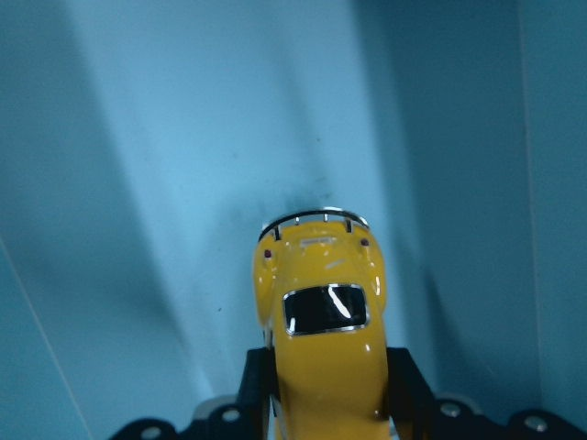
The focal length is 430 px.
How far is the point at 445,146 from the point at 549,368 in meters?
0.122

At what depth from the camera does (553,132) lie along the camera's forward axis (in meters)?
0.160

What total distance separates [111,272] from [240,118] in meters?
0.085

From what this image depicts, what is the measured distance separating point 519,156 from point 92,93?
0.557 ft

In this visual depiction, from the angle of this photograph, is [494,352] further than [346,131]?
Yes

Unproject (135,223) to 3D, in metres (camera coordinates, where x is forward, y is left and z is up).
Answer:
(0.174, 0.065, -0.001)

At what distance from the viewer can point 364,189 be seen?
0.175m

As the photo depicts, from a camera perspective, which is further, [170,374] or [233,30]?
[170,374]

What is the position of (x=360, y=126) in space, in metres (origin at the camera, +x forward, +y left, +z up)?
(0.168, -0.026, 0.037)

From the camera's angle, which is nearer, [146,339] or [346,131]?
[346,131]

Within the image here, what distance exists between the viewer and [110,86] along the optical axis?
0.158 metres

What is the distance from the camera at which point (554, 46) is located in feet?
0.489

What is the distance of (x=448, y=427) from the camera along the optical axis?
0.104 meters

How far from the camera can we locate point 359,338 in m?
0.135

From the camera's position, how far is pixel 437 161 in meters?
0.174

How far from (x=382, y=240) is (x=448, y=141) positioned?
0.048 m

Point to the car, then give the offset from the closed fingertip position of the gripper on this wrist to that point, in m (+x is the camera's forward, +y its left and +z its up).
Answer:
[321, 338], offset (-0.026, 0.004, 0.020)

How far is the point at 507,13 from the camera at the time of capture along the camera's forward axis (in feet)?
0.521
